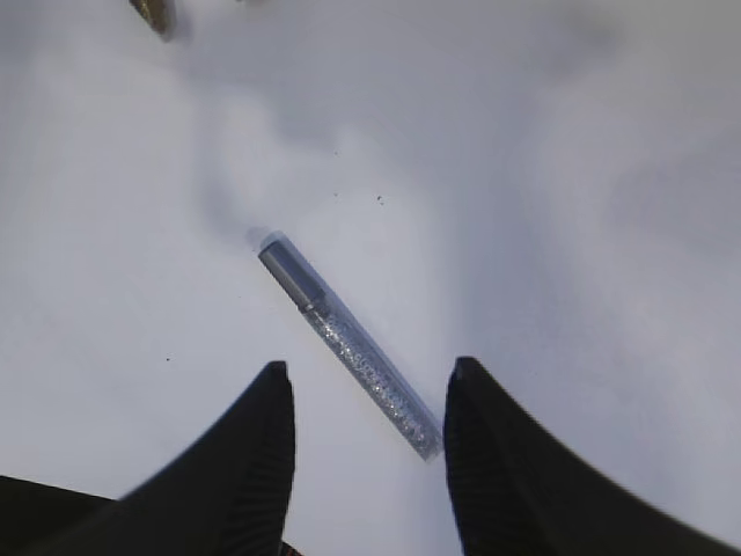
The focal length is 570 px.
Q: From the jaws, how far left or right is the silver glitter glue stick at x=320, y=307? Roughly is fine.
A: Left 19 millimeters
Q: How far does the hand have to reach forward to get level with the silver glitter glue stick? Roughly is fine.
A: Around 118 millimeters
